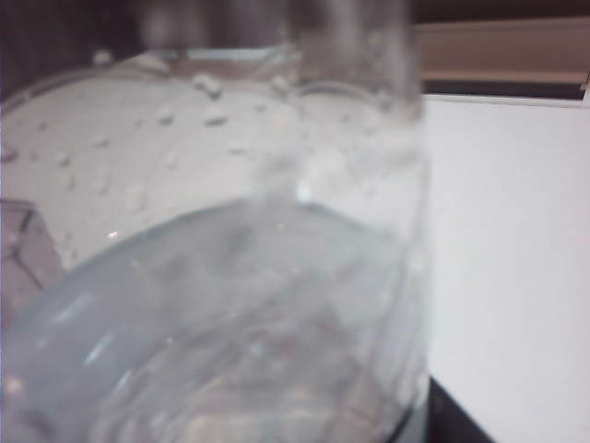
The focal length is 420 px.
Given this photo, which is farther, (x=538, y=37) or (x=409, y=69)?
(x=409, y=69)

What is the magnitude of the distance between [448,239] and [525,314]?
0.230 feet

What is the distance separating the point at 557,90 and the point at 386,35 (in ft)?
0.76

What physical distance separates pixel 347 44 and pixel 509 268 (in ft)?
1.44

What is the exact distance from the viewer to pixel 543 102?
1.367ft

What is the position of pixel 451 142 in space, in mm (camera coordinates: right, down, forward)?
(137, -70, 380)

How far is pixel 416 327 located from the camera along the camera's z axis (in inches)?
8.54

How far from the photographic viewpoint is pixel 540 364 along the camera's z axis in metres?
0.19

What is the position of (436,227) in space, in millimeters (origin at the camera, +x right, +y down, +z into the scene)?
(91, 5, 281)

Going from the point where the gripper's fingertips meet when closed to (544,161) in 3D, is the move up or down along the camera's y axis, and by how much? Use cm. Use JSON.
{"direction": "up", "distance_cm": 8.3}

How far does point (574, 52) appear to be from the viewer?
463 mm

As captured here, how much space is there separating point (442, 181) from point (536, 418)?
196 mm

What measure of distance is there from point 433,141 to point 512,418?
10.68 inches

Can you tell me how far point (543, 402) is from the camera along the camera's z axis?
6.75 inches

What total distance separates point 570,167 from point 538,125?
8.1 cm

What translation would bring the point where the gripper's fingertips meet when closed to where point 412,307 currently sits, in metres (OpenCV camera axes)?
(0.070, 0.011, 0.134)

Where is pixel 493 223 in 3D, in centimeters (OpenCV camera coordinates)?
(12.5, 0.2, 27.3)

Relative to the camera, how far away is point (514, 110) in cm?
41.4

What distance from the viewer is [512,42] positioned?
493mm

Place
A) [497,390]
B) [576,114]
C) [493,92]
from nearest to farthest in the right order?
[497,390]
[576,114]
[493,92]

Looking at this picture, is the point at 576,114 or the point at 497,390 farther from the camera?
the point at 576,114

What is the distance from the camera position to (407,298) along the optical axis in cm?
23.7

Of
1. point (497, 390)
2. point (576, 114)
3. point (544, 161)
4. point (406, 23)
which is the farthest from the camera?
point (406, 23)

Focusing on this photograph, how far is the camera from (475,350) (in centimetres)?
19.7

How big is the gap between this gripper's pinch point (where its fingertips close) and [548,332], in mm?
164

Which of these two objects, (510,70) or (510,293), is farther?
(510,70)
